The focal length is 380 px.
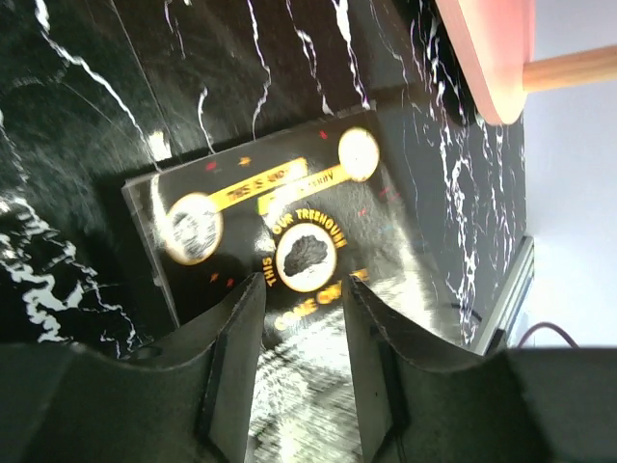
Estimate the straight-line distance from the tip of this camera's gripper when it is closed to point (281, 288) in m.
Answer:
0.041

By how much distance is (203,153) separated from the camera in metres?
0.148

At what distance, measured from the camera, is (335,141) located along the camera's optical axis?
0.684 feet

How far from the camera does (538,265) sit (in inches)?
25.56

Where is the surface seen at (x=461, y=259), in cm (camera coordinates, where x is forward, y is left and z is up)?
(38.1, -15.4, -2.5)

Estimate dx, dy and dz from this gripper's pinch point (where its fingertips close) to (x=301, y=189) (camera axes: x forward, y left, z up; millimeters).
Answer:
(42, 3, 42)

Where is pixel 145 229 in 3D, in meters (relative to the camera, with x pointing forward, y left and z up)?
(0.133, 0.059, 0.002)

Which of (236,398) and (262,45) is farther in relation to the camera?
(262,45)

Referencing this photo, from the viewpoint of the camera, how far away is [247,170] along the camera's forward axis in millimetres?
165

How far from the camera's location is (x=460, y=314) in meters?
0.397

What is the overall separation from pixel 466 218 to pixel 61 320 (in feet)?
1.177

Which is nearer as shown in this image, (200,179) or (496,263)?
(200,179)

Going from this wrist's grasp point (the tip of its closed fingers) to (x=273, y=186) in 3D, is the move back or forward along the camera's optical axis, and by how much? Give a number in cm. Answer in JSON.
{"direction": "forward", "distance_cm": 2.8}

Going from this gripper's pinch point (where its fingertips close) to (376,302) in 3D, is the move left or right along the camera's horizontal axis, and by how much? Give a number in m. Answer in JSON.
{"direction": "right", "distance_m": 0.022}

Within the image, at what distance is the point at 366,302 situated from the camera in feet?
0.363

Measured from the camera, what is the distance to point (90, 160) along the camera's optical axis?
11.8cm

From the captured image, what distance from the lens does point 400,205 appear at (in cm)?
27.2

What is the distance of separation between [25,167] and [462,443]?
124 millimetres

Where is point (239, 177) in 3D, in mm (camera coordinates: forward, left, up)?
(162, 30, 25)

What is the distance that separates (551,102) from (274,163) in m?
0.506

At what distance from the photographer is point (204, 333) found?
87 mm

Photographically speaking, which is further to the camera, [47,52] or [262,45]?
[262,45]

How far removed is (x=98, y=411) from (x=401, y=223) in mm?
256

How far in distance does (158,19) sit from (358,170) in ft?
0.435

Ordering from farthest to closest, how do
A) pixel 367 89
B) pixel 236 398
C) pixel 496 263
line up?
pixel 496 263 → pixel 367 89 → pixel 236 398

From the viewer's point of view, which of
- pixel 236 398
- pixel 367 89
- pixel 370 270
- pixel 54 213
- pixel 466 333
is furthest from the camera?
pixel 466 333

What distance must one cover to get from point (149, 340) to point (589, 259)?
683mm
